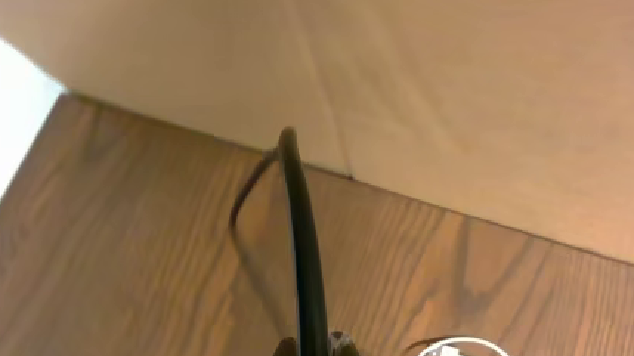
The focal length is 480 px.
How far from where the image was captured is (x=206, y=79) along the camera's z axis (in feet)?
1.362

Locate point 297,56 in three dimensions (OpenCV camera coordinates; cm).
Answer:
(-1.3, -8.0, 32.4)

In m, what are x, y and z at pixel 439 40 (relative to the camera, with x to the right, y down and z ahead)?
(0.064, -0.071, 0.257)

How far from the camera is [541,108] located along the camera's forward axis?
28.1 centimetres

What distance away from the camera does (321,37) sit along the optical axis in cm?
29.3

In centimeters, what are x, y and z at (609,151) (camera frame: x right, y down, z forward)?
(17.9, -1.6, 29.8)

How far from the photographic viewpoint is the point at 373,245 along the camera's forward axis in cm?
48.3

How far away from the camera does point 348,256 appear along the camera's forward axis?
1.588 feet

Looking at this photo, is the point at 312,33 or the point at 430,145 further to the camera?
the point at 430,145

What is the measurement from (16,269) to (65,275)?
0.223ft

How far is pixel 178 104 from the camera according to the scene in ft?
1.650

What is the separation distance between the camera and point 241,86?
0.401 m

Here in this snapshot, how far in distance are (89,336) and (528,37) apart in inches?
19.61

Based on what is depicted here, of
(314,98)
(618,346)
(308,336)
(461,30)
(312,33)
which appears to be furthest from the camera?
(618,346)

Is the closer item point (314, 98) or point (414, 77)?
point (414, 77)

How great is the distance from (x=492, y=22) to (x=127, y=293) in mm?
449

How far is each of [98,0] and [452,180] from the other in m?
0.315

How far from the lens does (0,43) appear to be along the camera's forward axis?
1.781 ft

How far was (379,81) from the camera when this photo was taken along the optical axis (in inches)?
12.51

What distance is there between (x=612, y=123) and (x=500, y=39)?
0.088 metres

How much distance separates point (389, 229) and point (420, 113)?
179 millimetres

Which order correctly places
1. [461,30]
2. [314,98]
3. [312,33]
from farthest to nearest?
[314,98]
[312,33]
[461,30]

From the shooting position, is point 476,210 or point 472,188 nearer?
point 472,188
